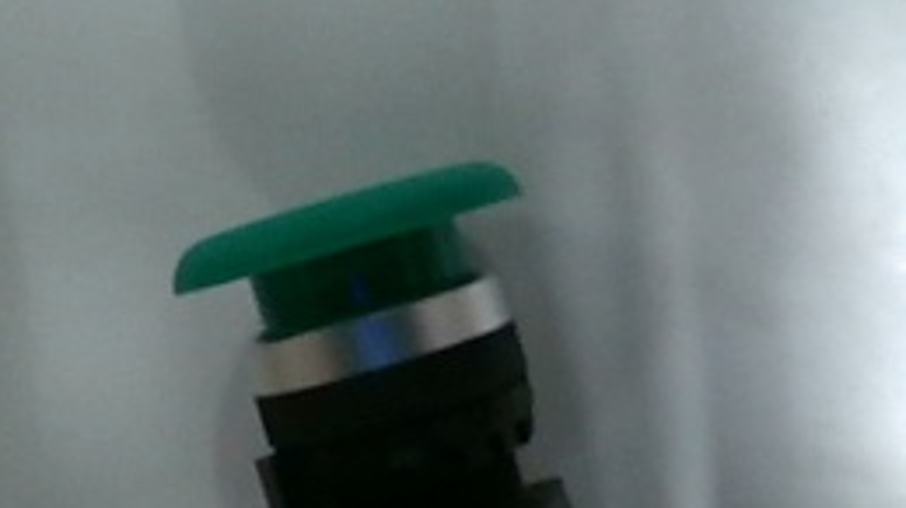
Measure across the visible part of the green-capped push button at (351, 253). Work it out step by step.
Physical size ≈ 1.2 cm
Edge pixels: (336, 199), (368, 310)
Apparent size = √((368 − 336)² + (310 − 199)²) = 116 px
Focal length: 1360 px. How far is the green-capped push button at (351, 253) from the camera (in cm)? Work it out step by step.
Depth = focal length × physical size / apparent size = 1360 × 1.2 / 116 = 14.1 cm
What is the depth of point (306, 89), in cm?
17.1
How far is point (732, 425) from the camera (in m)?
0.17
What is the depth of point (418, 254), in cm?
14.5
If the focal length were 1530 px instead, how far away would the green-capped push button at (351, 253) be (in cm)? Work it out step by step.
Depth = focal length × physical size / apparent size = 1530 × 1.2 / 116 = 15.8 cm
